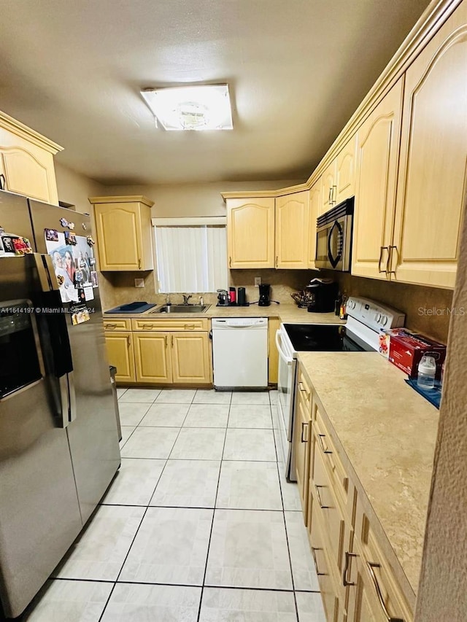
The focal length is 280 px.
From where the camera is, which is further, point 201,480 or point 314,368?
point 201,480

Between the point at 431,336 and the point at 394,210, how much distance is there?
2.20 ft

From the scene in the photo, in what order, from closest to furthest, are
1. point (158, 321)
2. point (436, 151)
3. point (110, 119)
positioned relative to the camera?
point (436, 151) < point (110, 119) < point (158, 321)

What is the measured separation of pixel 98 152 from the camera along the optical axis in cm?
239

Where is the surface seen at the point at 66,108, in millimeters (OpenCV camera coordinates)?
(-1036, -1260, 1716)

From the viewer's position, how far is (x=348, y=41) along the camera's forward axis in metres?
1.24

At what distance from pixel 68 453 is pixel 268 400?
6.25 feet

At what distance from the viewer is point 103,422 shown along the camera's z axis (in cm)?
169

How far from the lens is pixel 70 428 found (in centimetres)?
139

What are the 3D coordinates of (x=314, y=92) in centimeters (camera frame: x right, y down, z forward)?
(47, -127, 160)

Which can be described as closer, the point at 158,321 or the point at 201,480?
the point at 201,480

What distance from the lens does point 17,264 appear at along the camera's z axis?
3.58 feet

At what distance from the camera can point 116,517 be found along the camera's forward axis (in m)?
1.59

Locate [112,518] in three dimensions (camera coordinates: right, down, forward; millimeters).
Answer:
(-697, 1192, 1584)

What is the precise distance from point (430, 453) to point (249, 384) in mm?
2256

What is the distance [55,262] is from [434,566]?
61.3 inches

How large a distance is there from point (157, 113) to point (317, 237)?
58.9 inches

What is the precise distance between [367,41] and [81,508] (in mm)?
2667

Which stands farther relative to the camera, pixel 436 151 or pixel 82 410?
pixel 82 410

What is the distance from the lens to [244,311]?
302cm

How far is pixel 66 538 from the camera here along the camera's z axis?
4.42 ft

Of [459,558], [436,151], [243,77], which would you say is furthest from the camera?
[243,77]

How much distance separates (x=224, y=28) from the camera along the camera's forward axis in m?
1.16
